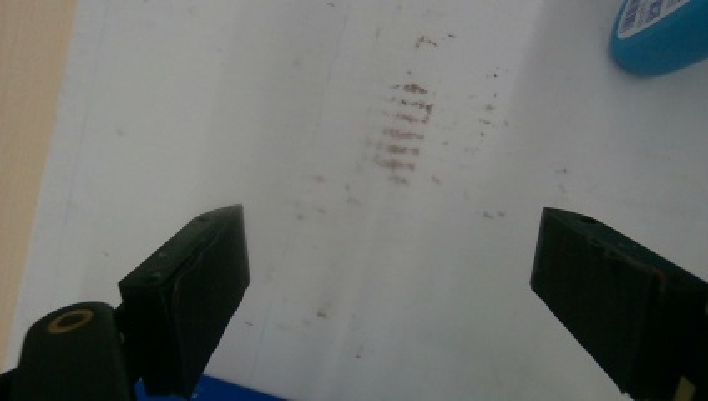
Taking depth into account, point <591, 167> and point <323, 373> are 0.25 meters apart.
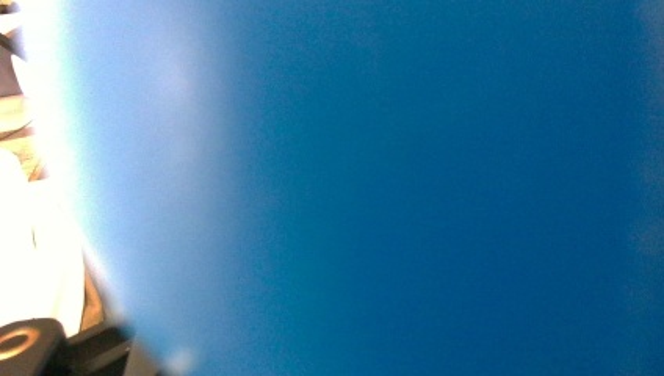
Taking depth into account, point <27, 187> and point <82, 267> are 0.09 meters apart.
